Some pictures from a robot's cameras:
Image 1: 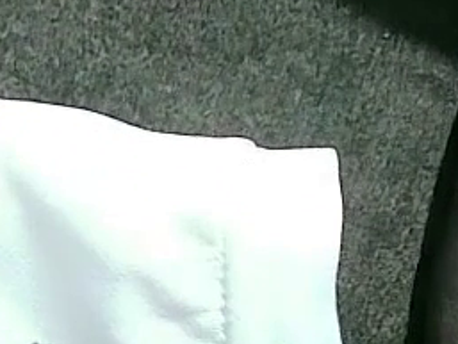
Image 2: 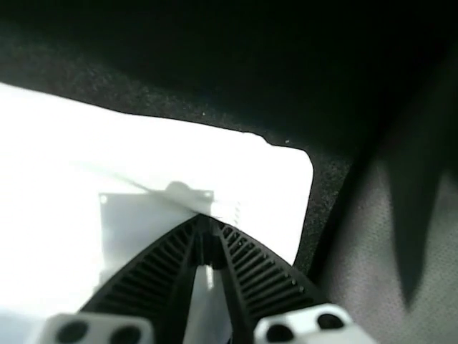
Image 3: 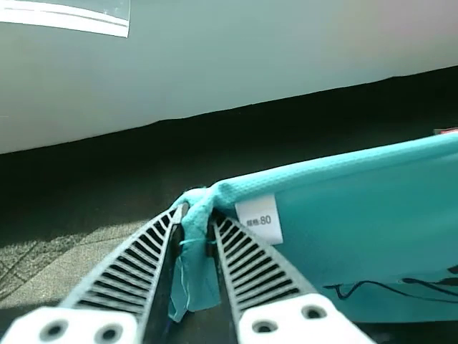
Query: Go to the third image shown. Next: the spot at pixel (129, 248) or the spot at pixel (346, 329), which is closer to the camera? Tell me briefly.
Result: The spot at pixel (346, 329), it seems.
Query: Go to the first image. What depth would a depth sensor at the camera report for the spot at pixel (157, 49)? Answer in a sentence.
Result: I'd estimate 21.2cm.
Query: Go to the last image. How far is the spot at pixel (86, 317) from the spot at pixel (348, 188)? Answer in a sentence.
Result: It's about 11.8cm.
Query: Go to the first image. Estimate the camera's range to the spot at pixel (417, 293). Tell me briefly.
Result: Around 22.2cm.
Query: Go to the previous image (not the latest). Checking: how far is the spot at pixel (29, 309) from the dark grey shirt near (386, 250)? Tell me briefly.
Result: Roughly 13.1cm.
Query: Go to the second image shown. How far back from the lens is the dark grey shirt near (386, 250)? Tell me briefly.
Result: Roughly 11.4cm from the viewpoint.
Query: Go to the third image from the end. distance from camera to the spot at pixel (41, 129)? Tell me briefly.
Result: About 19.1cm from the camera.
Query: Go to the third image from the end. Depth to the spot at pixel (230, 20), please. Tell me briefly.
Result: Roughly 22.1cm from the viewpoint.
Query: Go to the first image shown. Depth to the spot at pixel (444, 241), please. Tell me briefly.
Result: Roughly 21.9cm.
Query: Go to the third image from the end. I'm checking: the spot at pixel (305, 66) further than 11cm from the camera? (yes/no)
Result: Yes.
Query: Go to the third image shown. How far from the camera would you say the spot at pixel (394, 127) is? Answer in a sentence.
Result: That's 55.7cm.
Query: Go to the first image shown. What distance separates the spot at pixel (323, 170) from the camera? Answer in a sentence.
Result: It's about 21.5cm away.
